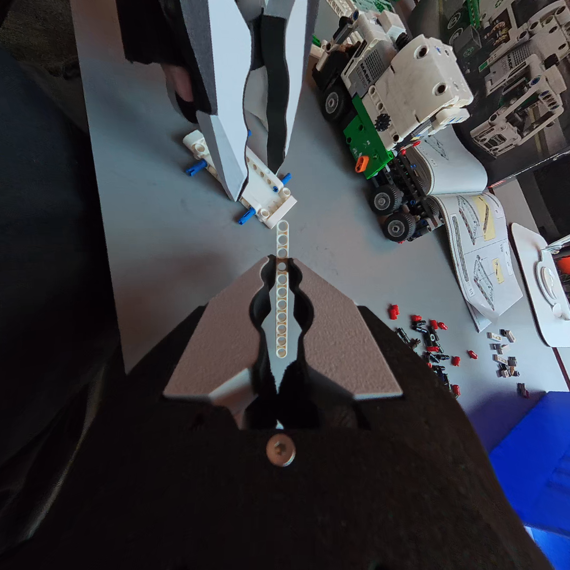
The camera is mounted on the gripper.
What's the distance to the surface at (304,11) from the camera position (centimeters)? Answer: 13.2 centimeters
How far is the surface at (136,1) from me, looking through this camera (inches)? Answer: 4.1 inches
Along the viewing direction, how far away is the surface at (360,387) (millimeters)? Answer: 66 millimeters
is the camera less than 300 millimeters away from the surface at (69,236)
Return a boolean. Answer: True
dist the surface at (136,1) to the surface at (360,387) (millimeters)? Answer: 180 millimeters
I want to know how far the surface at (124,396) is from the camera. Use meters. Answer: 0.064 meters
